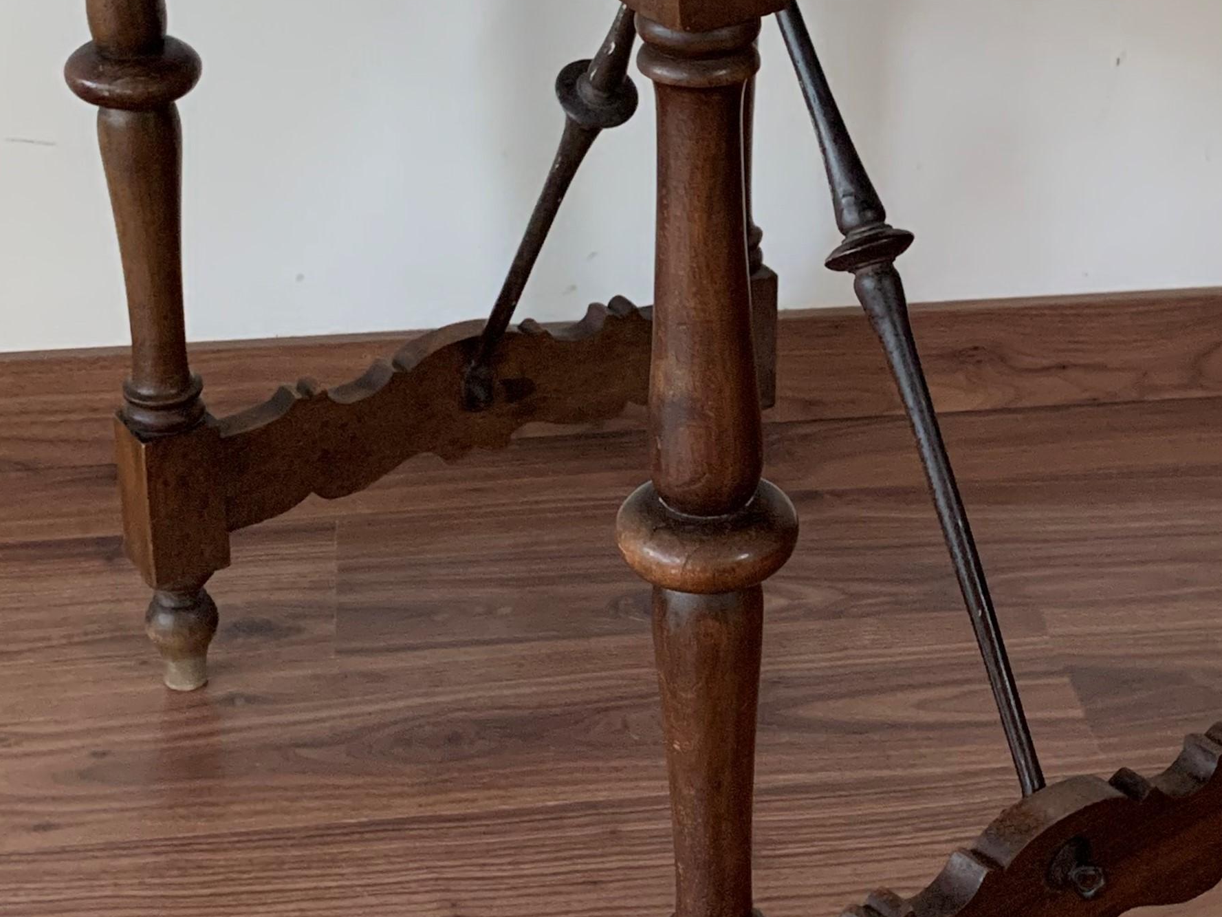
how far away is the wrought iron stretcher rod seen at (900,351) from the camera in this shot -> About 1.96 m
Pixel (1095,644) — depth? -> About 2.40 m
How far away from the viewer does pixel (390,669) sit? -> About 2.36 m
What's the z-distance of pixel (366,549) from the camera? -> About 2.51 m
